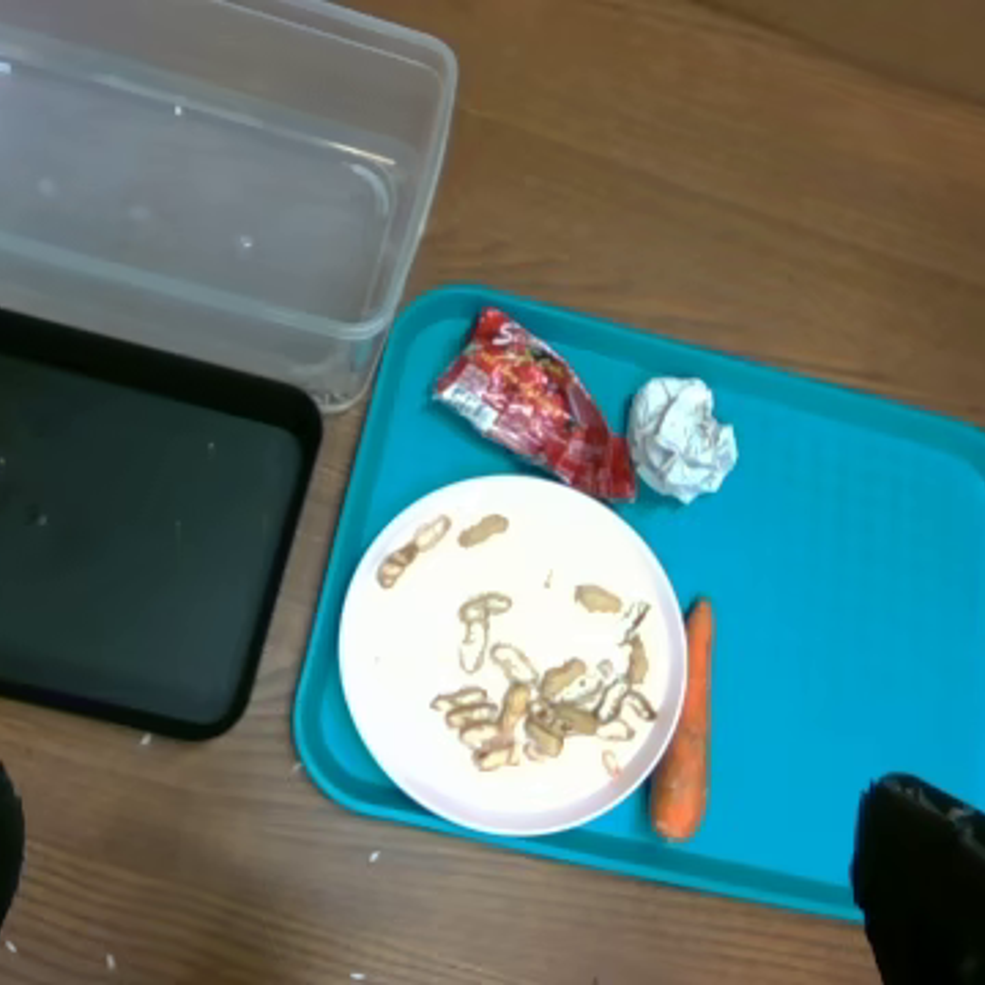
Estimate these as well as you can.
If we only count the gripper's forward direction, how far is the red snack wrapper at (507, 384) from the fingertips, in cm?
41.4 centimeters
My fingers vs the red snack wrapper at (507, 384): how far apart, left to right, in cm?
right by 3.7 centimeters
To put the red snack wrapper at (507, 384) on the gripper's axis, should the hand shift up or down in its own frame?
down
